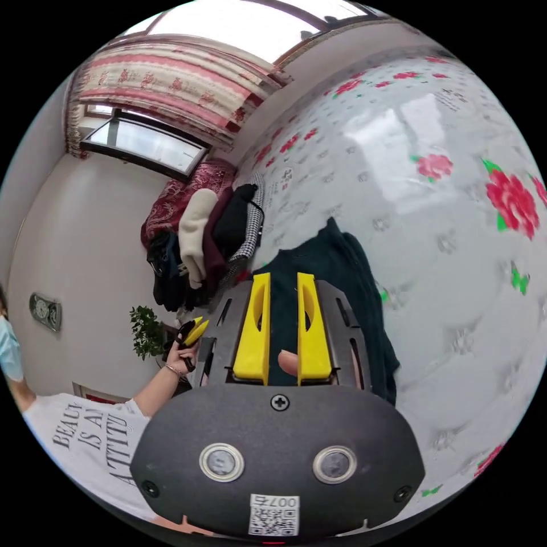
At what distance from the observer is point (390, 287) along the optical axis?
0.604ft

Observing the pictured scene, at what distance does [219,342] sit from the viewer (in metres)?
0.070

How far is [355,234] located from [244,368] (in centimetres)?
26.9

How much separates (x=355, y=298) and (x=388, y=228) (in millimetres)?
123

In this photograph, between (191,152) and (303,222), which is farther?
(191,152)

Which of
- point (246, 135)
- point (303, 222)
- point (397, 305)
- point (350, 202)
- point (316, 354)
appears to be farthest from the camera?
point (246, 135)

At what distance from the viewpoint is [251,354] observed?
6.6 centimetres

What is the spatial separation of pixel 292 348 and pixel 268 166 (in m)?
0.852

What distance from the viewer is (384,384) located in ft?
0.450

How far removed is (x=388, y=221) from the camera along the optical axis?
0.679 ft

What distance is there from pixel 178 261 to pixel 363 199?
0.643 metres

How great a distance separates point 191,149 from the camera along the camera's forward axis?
1146mm

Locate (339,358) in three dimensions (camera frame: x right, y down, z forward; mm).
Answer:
(28, 34, 62)

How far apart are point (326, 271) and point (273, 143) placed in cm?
99.1

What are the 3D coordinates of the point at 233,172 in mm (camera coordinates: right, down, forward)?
(-391, -1010, 1290)

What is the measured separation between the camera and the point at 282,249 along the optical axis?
0.390 m

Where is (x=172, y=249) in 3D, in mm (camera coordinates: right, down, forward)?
(-413, -119, 564)

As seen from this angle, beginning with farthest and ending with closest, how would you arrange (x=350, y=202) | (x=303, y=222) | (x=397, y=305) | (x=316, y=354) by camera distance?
(x=303, y=222), (x=350, y=202), (x=397, y=305), (x=316, y=354)

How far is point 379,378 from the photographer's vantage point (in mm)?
145

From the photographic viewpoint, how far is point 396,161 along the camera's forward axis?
0.670 ft

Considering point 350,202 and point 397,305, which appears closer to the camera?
point 397,305

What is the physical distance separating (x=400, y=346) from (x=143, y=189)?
205.7 centimetres

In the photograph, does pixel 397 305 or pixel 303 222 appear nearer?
pixel 397 305
